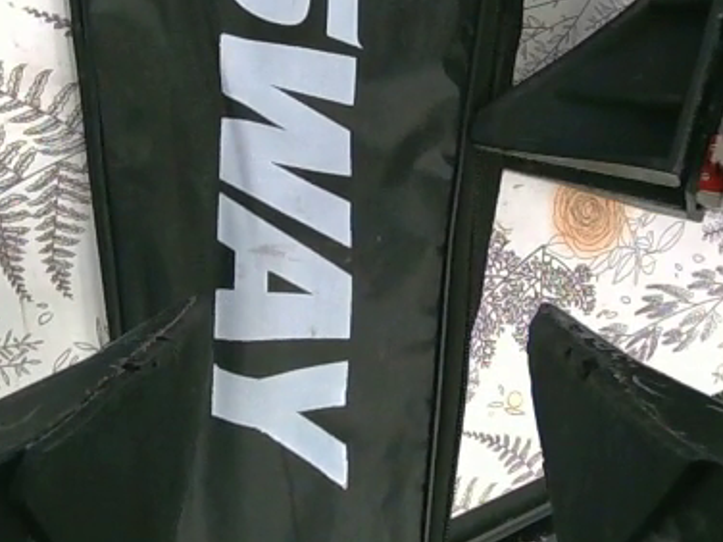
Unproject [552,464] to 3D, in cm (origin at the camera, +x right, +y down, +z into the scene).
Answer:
(3.3, 3.3, 12.9)

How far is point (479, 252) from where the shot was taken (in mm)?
306

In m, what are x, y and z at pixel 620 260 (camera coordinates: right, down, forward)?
(0.118, -0.005, 0.341)

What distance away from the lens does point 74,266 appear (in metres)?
0.257

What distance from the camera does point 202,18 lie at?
25.5cm

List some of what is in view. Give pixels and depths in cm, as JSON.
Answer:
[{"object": "bag", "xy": [318, 139], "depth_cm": 26.6}]

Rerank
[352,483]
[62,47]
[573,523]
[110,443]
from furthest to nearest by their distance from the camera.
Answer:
[352,483]
[62,47]
[573,523]
[110,443]

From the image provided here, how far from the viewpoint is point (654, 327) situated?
1.151ft

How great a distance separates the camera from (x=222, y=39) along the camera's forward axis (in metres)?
0.257

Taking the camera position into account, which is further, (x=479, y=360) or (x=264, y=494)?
(x=479, y=360)

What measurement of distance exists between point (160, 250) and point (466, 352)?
12.1cm

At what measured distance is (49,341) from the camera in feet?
0.840

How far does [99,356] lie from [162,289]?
0.475 ft

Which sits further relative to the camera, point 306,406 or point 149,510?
point 306,406

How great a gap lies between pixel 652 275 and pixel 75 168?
0.254 m

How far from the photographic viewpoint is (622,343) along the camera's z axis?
0.345m

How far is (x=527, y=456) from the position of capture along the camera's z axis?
1.084 ft

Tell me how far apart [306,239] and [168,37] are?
84mm
